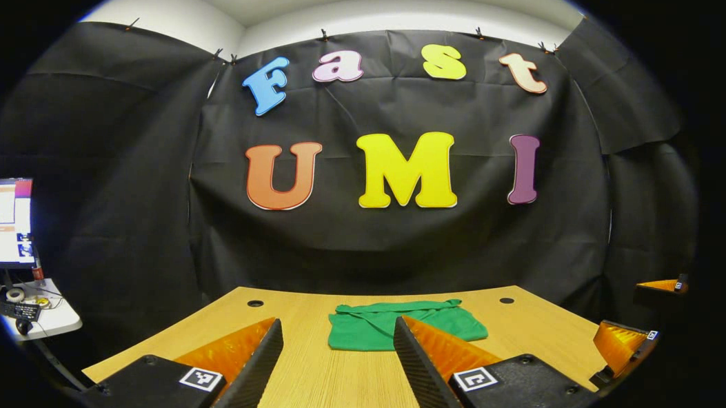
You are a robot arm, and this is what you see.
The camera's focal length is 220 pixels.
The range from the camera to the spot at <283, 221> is 29.1 in.
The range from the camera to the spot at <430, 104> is 29.2 in.
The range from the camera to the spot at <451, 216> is 28.9 in.
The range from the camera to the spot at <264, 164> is 29.9 in.
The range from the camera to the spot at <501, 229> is 29.4 in.
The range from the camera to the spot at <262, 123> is 30.4 in.
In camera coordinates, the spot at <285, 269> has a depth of 29.4 in.
